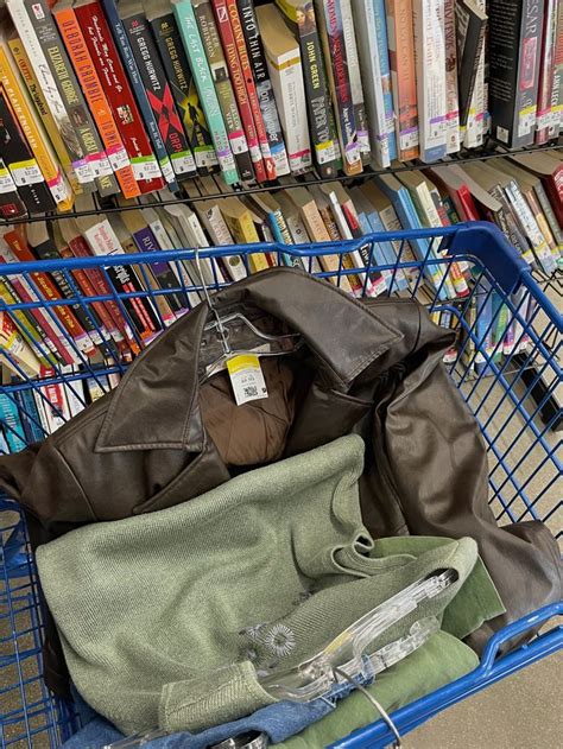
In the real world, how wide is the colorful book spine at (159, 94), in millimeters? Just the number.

32

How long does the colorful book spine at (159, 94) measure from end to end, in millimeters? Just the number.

238

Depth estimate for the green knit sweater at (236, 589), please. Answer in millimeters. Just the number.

1215

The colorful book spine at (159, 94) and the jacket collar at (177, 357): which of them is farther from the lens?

colorful book spine

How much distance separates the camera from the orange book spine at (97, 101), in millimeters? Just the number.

1311

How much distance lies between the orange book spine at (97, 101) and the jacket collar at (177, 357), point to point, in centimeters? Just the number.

39.1

